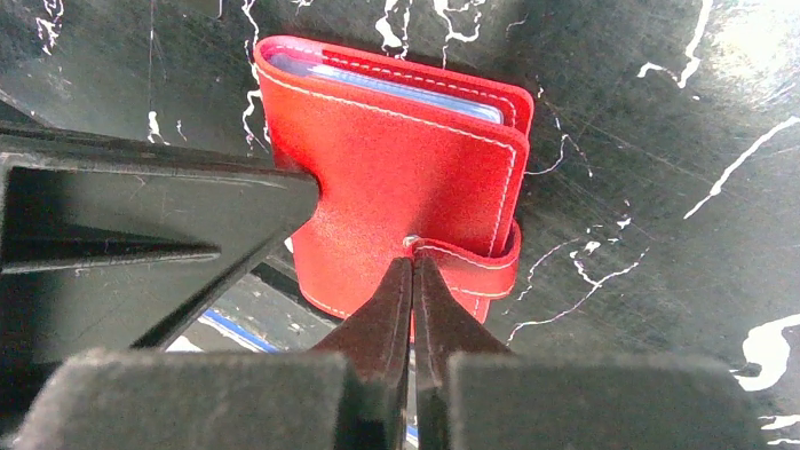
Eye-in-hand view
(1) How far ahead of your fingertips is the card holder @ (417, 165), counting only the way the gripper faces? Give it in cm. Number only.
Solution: 1.3
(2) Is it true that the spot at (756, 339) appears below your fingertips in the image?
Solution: yes
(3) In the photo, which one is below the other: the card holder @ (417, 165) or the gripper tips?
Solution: the gripper tips
